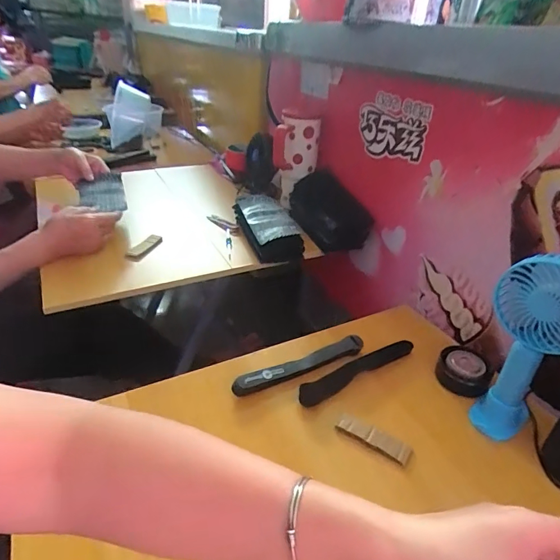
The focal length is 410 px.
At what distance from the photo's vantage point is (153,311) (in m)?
1.006

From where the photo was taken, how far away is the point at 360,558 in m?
0.226

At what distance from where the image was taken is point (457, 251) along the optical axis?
2.266 ft

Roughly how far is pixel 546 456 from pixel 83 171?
45.79 inches

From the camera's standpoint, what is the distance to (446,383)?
56.9cm

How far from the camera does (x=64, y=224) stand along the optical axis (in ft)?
2.659

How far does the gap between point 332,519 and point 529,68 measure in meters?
1.196

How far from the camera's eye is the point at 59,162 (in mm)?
1154

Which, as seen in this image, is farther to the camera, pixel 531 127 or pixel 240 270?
pixel 240 270

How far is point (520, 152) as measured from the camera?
0.583m

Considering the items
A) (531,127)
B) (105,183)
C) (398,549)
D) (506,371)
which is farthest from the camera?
(105,183)

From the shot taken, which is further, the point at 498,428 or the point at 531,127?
the point at 531,127

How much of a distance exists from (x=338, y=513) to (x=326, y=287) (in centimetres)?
76.7

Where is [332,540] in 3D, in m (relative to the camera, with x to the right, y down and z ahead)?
(0.029, 0.146, 0.229)

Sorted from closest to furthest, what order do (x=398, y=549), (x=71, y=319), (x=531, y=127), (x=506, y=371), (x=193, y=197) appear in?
(x=398, y=549) < (x=506, y=371) < (x=531, y=127) < (x=71, y=319) < (x=193, y=197)

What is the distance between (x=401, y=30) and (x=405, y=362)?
79.5 centimetres

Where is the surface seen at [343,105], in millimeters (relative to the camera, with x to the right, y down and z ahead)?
(155, -428, 1003)

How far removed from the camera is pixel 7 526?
24.7 cm

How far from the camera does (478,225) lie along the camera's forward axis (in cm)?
65.8

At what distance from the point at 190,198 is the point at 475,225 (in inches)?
41.19

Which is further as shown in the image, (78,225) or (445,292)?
(78,225)

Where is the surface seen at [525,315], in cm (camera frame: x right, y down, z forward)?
(28.2, 4.0, 46.9)

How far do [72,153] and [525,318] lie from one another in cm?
115.9
